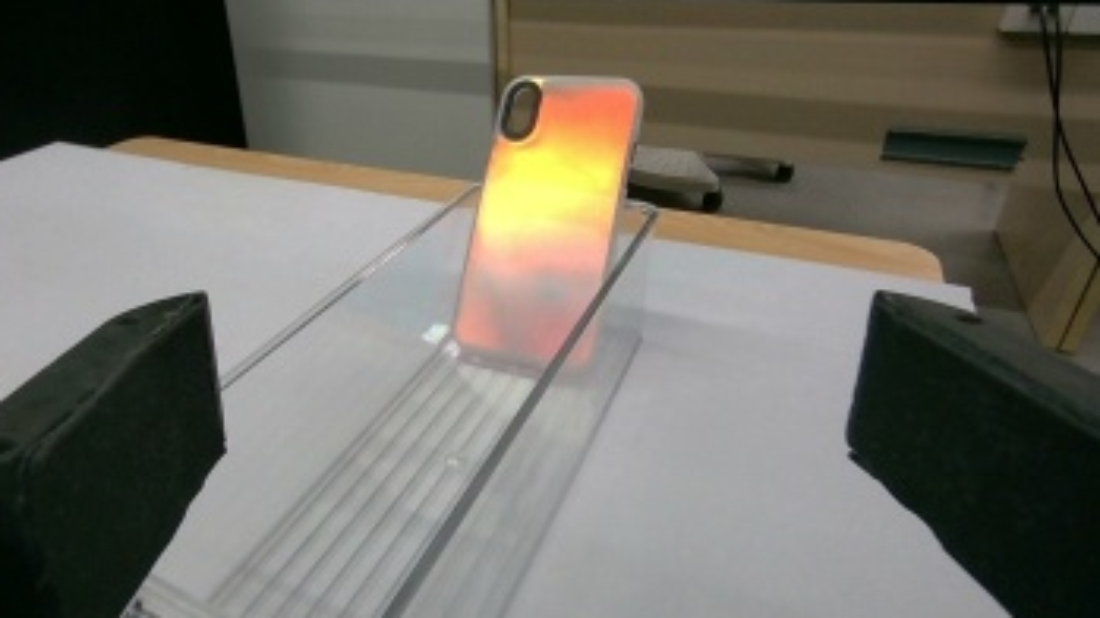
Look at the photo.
Determine whether the frosted phone case at [565, 124] is narrower than 200 millimetres. True or false?

true

How long is the frosted phone case at [565, 124]? No need to be exact.

roughly 144 millimetres

From the camera, how far is the frosted phone case at [565, 124]? No need to be exact.

roughly 343 millimetres

